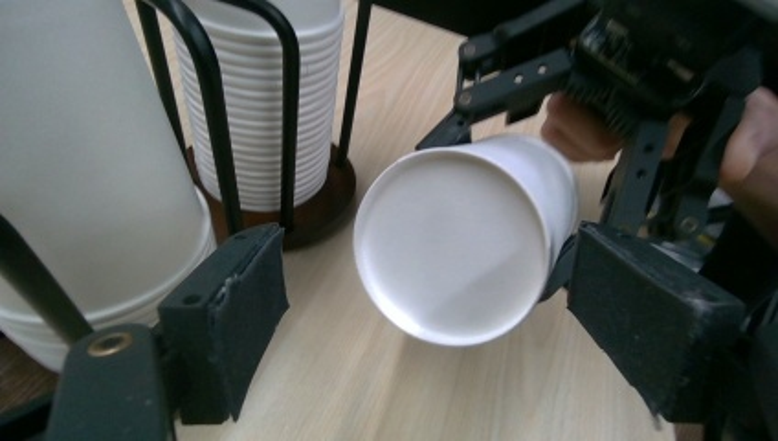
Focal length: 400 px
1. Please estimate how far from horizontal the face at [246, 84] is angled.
89°
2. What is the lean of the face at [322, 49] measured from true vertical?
1°
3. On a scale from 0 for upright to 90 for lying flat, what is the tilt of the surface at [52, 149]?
5°
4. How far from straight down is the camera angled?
44°
